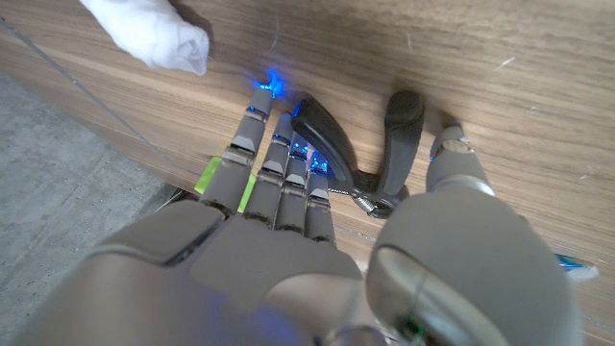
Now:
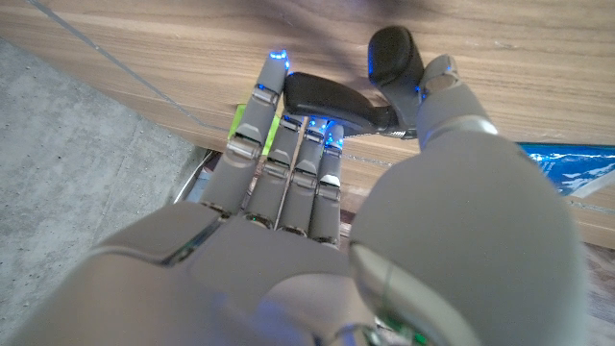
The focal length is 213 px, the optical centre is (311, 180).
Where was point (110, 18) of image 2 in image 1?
[91, 62]
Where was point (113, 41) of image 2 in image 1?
[92, 80]
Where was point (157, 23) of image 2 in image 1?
[139, 75]
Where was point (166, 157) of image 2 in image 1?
[129, 190]
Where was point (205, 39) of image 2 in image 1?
[184, 98]
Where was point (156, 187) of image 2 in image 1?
[107, 223]
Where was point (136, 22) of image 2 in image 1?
[118, 70]
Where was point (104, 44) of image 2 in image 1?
[82, 80]
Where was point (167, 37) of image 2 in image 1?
[148, 88]
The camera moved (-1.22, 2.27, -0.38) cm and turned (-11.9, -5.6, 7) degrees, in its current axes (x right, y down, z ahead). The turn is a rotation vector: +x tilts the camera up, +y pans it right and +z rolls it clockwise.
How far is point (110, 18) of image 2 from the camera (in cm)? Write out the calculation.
Match in image 1: (91, 62)
Lens distortion: small, but non-square pixels can throw off triangulation
Depth ~ 21.6 cm
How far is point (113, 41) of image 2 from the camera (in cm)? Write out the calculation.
Match in image 1: (92, 80)
Lens distortion: small, but non-square pixels can throw off triangulation
Depth ~ 25.5 cm
